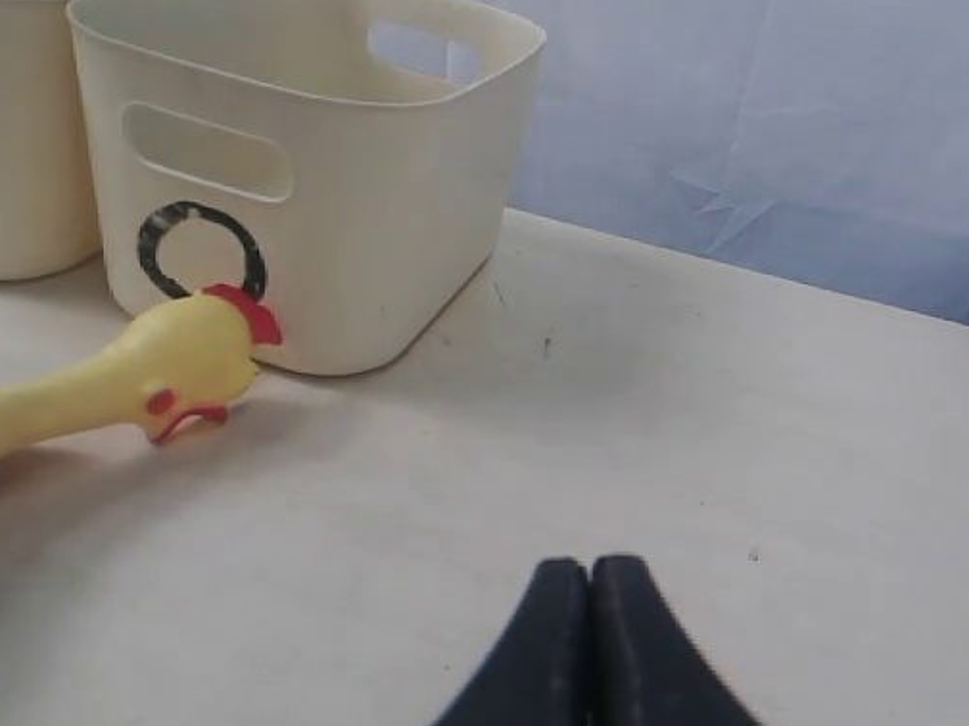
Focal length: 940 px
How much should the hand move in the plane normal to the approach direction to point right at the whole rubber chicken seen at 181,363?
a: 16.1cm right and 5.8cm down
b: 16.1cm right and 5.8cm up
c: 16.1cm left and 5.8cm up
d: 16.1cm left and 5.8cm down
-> d
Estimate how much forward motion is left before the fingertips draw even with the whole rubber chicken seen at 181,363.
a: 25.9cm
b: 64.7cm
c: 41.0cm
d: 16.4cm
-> a
